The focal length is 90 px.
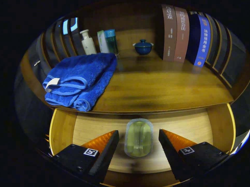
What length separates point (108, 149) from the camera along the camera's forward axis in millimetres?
79

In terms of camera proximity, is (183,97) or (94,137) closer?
(183,97)

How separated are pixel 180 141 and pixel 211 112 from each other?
0.738 feet

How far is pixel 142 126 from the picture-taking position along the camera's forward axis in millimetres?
203

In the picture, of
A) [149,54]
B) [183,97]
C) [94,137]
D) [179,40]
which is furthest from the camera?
[149,54]

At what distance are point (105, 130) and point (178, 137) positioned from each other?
0.695ft

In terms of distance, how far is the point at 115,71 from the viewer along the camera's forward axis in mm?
229

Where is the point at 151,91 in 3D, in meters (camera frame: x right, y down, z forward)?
(0.052, -0.005, 0.158)

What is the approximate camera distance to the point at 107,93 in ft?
0.57

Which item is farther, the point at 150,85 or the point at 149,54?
the point at 149,54

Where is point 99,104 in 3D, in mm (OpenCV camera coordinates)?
(-49, 24, 157)

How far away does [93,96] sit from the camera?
149 mm

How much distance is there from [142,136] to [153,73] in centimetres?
18.2

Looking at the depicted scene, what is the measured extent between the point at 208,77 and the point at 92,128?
1.338ft

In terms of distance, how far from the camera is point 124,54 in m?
0.32

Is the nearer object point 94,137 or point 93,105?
point 93,105

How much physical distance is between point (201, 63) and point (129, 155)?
1.263 feet

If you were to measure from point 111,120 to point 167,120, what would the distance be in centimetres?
17.4

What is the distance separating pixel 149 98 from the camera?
147 millimetres

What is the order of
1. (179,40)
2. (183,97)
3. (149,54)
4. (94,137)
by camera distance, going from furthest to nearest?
(149,54) → (94,137) → (179,40) → (183,97)

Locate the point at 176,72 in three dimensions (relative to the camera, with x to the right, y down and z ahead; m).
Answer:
(0.131, -0.066, 0.187)

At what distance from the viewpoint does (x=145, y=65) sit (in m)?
0.23

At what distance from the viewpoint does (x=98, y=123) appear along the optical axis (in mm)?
256
